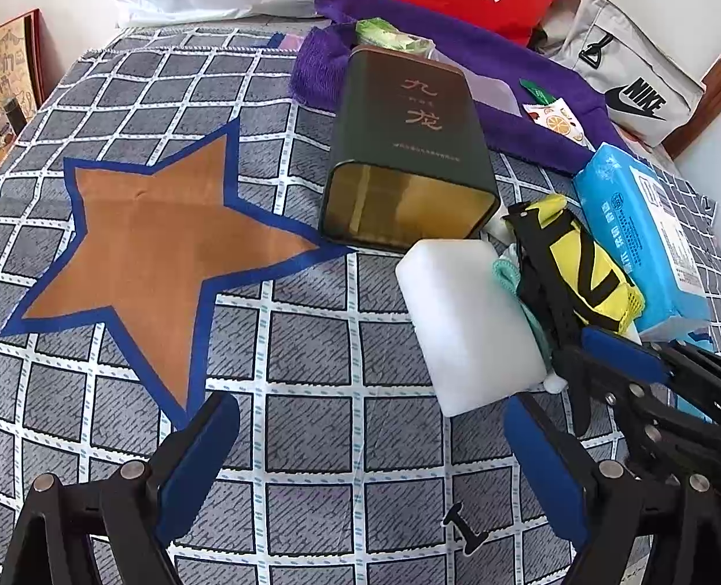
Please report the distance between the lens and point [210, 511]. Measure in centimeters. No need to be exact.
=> 12 cm
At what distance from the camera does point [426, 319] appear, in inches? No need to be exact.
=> 6 in
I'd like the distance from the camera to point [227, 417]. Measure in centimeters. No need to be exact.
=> 10 cm
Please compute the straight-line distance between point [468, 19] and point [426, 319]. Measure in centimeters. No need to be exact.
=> 39 cm
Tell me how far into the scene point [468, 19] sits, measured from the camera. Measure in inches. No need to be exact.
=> 13 in
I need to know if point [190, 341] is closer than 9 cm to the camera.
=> No
